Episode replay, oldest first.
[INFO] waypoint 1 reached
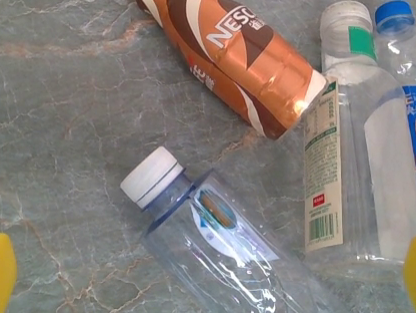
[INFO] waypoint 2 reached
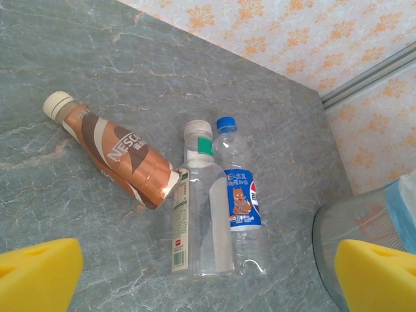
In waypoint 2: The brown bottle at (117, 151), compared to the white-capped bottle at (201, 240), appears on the left side in the image.
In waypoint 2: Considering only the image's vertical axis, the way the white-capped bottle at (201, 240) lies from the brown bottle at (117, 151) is down.
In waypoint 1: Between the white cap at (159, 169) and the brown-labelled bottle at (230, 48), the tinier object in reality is the white cap.
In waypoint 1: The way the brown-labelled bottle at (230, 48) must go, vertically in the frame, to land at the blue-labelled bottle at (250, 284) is down.
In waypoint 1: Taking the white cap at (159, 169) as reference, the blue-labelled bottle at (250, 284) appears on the right side in the photo.
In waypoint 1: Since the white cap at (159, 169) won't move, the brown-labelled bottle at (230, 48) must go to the left in the image to meet it.
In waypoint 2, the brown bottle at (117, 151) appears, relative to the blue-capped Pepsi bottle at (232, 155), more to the left.
